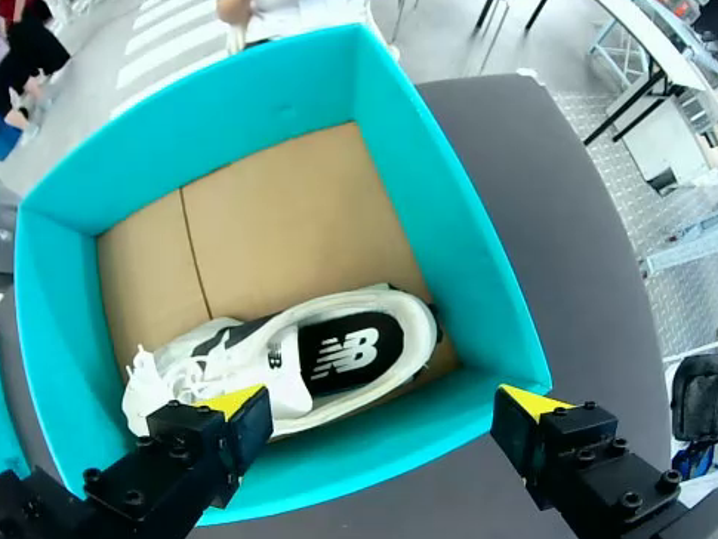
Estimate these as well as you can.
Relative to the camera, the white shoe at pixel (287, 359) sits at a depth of one hundred eighty millimetres.
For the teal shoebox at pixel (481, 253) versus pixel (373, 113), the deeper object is pixel (373, 113).
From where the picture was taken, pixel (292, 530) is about two hundred forty millimetres away.
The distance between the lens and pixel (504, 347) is one hundred eighty-three millimetres.
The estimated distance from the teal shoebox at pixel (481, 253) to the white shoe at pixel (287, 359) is one hundred thirty-two millimetres.
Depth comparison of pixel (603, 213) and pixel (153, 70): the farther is pixel (153, 70).
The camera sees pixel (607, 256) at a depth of three hundred thirteen millimetres.
